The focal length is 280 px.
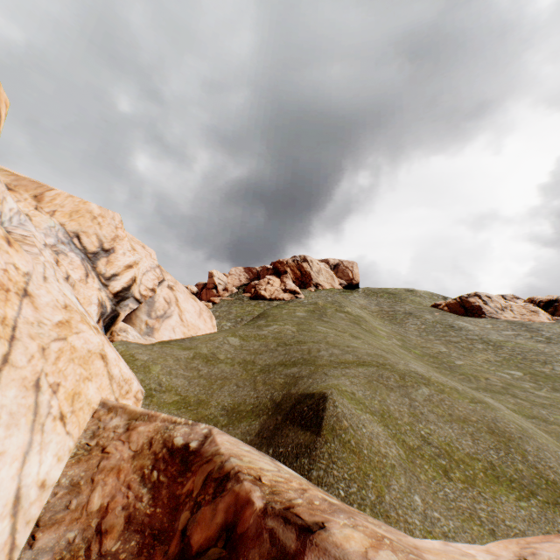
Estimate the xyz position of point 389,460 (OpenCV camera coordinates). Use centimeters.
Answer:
(228, 375, 581)

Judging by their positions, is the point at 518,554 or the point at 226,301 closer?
the point at 518,554

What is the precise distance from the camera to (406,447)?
653cm

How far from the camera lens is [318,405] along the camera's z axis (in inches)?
279

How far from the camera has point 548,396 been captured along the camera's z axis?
53.3ft

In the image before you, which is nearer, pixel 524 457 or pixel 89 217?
pixel 524 457

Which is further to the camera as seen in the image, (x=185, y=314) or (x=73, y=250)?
(x=185, y=314)

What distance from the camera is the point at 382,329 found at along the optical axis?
94.4ft

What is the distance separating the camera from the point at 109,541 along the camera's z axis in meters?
4.34

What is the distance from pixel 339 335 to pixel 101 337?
13.4 meters

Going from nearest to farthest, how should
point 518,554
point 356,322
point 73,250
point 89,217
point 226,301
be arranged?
point 518,554, point 73,250, point 89,217, point 356,322, point 226,301

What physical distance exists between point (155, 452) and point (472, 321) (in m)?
49.0

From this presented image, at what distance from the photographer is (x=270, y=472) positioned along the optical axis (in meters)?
4.50

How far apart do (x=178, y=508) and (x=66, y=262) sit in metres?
10.6

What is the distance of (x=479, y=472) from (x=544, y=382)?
1843 centimetres

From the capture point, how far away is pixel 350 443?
19.6 feet

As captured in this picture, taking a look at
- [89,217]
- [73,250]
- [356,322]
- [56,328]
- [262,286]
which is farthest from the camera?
[262,286]

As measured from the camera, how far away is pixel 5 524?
4.14 m

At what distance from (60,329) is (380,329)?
27038 millimetres

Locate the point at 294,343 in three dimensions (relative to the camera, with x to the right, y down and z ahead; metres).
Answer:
(0.79, 3.47, 15.33)

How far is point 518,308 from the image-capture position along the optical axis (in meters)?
48.1

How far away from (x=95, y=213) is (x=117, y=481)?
1239 centimetres

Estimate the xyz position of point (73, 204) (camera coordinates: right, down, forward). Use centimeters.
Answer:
(-972, -357, 1320)
